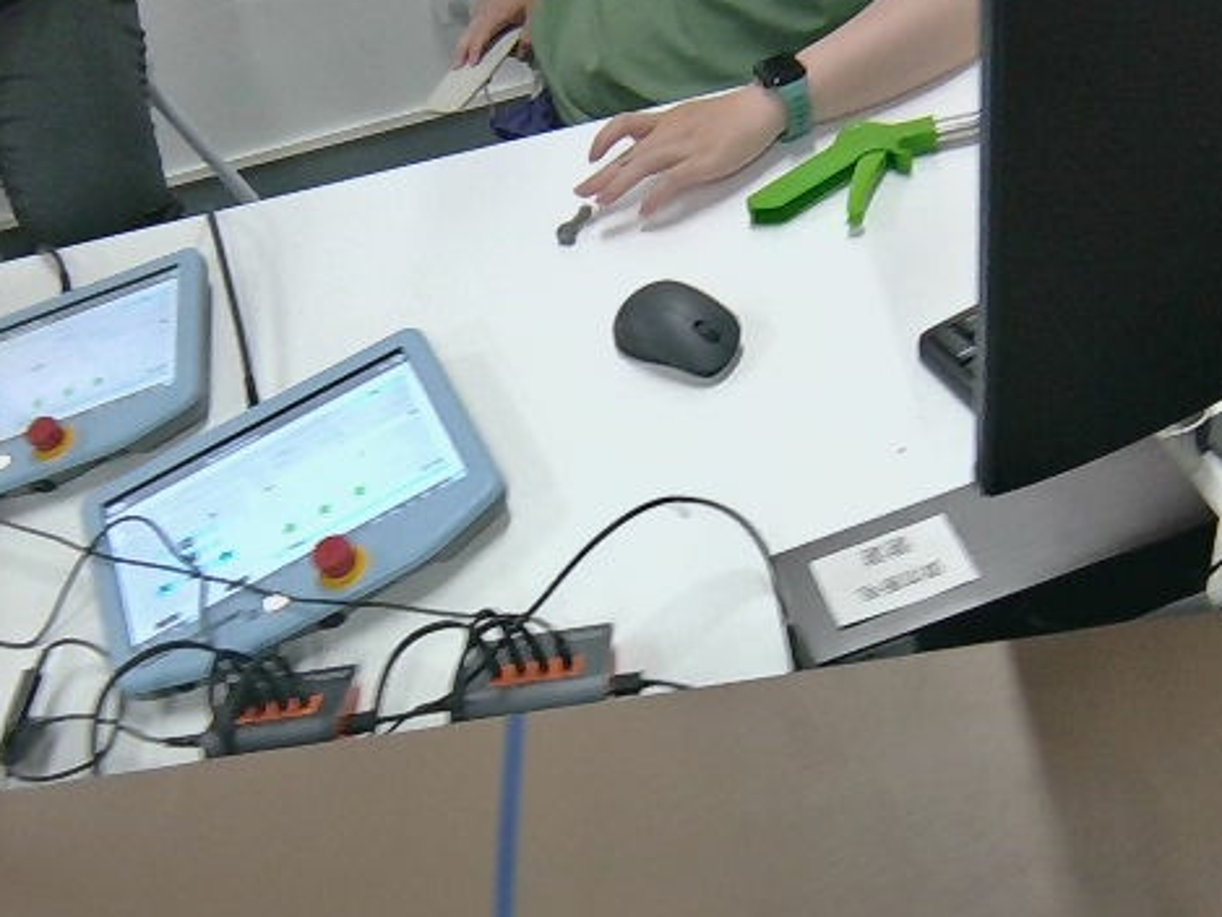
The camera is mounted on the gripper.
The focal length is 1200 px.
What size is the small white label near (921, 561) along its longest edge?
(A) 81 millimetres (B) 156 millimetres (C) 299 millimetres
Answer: A
